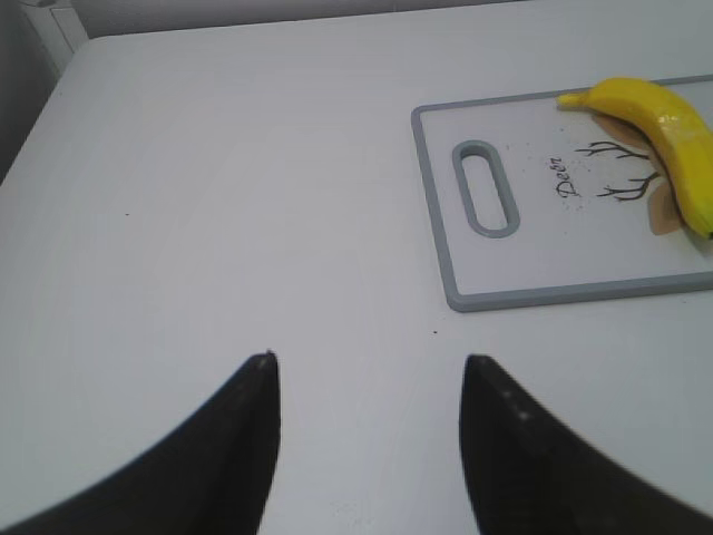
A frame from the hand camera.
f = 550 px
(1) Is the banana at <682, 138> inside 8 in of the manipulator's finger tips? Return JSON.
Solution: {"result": false}
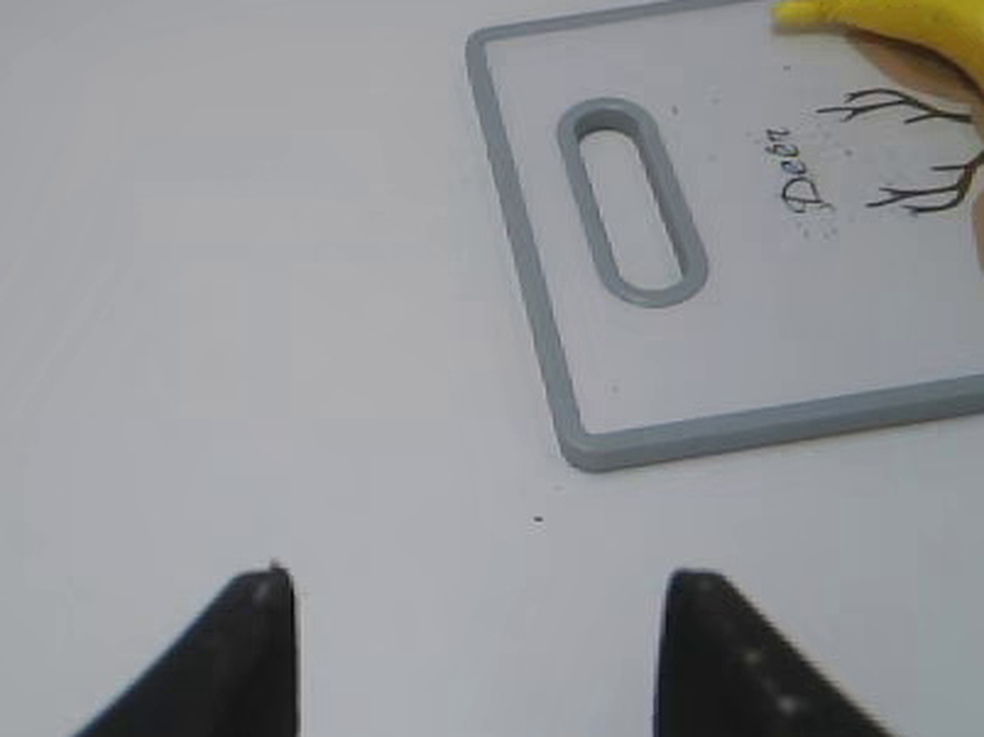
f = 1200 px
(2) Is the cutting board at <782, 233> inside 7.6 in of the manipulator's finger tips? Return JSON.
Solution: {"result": false}
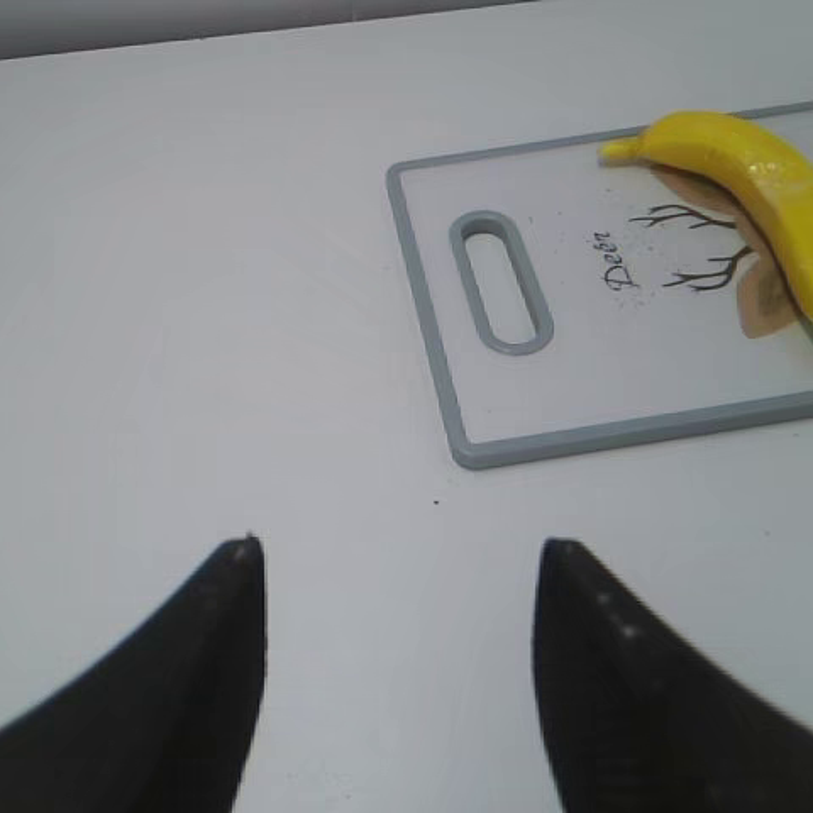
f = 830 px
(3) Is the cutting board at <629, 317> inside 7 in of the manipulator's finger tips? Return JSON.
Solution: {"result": false}
